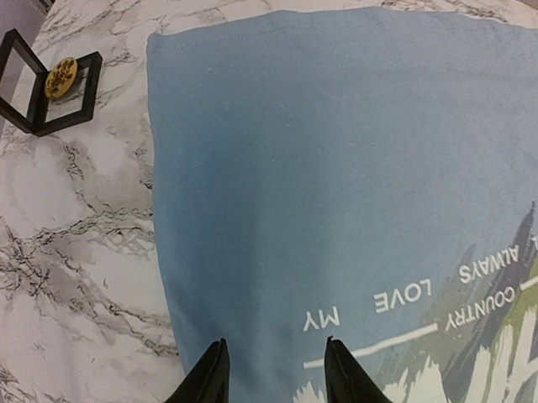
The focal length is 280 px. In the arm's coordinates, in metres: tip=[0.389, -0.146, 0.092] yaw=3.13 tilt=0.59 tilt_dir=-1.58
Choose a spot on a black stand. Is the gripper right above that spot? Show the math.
Black stand: pixel (34, 123)
Going straight down, the gripper lands at: (277, 311)
Offset right in the image ≈ -0.219 m
Offset up in the image ≈ 0.146 m
Image right, in the arm's axes = (cos(yaw), sin(yaw)) = (cos(3.13), sin(3.13)) = (-1.000, 0.012)
Image up, in the arm's axes = (-sin(yaw), cos(yaw)) = (-0.012, -1.000)
Move = offset right · image right + offset up · image up = -0.219 · (-1.000, 0.012) + 0.146 · (-0.012, -1.000) = (0.217, -0.149) m
Target = tip + move = (0.389, -0.146) + (0.217, -0.149) = (0.606, -0.295) m
Distance to move = √(0.217² + (-0.149)²) = 0.263 m
Lined up (within 0.02 m)? 0.263 ≥ 0.02, so no
